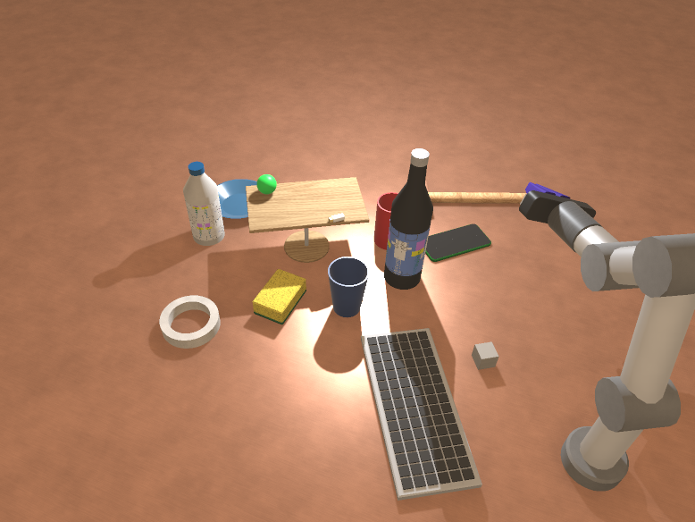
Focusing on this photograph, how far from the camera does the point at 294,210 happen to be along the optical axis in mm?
1114

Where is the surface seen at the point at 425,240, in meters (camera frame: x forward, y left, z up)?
(1.069, -0.147, 0.038)

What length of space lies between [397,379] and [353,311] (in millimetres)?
165

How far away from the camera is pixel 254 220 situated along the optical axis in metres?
1.089

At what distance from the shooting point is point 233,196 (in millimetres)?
1329

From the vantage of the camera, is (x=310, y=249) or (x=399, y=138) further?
(x=399, y=138)

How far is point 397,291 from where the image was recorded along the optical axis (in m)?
1.140

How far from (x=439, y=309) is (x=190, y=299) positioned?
1.577 ft

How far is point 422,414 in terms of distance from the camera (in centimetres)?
92.8

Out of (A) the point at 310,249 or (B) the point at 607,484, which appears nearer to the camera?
(B) the point at 607,484

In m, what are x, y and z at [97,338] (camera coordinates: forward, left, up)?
(1.034, 0.457, -0.141)

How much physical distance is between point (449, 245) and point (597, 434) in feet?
1.698

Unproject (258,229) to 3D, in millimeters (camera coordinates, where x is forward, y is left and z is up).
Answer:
(1072, 169, 60)

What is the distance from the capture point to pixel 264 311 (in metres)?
1.064

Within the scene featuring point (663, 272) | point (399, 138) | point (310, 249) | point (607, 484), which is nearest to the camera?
point (663, 272)

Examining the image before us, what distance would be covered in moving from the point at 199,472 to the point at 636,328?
2.143ft

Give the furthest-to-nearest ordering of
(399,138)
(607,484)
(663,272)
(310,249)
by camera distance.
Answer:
(399,138), (310,249), (607,484), (663,272)

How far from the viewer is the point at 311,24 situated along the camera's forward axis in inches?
80.01

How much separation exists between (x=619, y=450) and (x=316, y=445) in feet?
1.467

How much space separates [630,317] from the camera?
43.79 inches

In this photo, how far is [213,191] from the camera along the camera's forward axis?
113.8 centimetres

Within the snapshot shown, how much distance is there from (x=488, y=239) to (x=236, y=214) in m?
0.565
